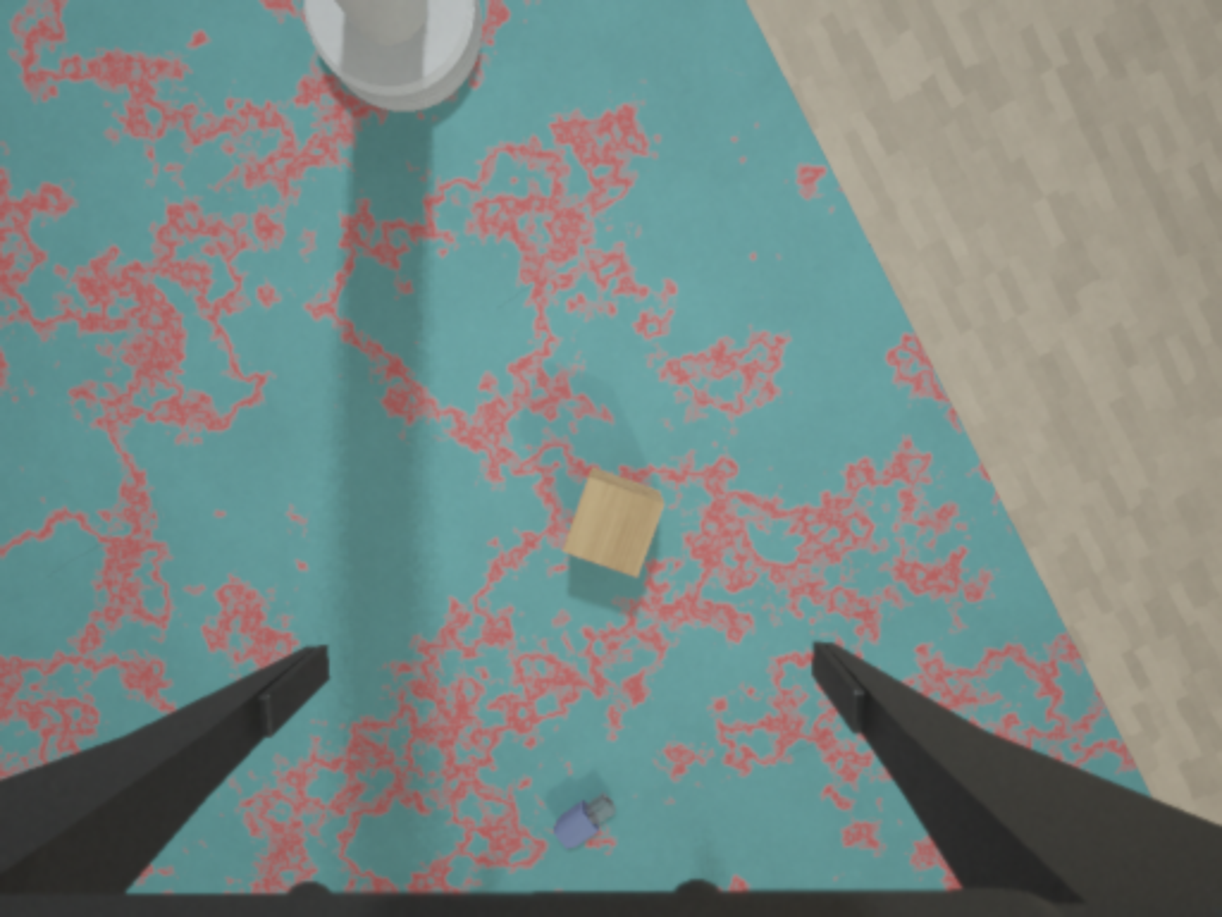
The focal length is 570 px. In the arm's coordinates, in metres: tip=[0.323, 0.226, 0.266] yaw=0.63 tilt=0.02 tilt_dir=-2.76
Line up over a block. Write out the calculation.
Block: at (614, 521)
Spot straight below the gripper: (599, 508)
Gap right in the picture ≈ 0.007 m
Gap up in the picture ≈ -0.007 m
Picture right, in the arm's axes = (cos(yaw), sin(yaw)) = (cos(0.63), sin(0.63)) = (0.808, 0.589)
Picture up, in the arm's axes = (-sin(yaw), cos(yaw)) = (-0.589, 0.808)
Move = gap right · picture right + gap up · picture up = 0.007 · (0.808, 0.589) + (-0.007) · (-0.589, 0.808) = (0.010, -0.002) m
Goal = tip + move = (0.323, 0.226) + (0.010, -0.002) = (0.333, 0.224) m
Distance to move = √(0.010² + (-0.002)²) = 0.010 m
Lined up already (within 0.02 m)? 0.010 < 0.02, so yes
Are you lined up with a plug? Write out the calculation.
Plug: at (583, 820)
Spot straight below the gripper: (599, 508)
Gap right in the picture ≈ -0.015 m
Gap up in the picture ≈ -0.200 m
Picture right, in the arm's axes = (cos(yaw), sin(yaw)) = (cos(0.63), sin(0.63)) = (0.808, 0.589)
Picture up, in the arm's axes = (-sin(yaw), cos(yaw)) = (-0.589, 0.808)
Move = gap right · picture right + gap up · picture up = -0.015 · (0.808, 0.589) + (-0.200) · (-0.589, 0.808) = (0.106, -0.170) m
Goal = tip + move = (0.323, 0.226) + (0.106, -0.170) = (0.429, 0.056) m
Distance to move = √(0.106² + (-0.170)²) = 0.200 m
Lined up (within 0.02 m)? 0.200 ≥ 0.02, so no
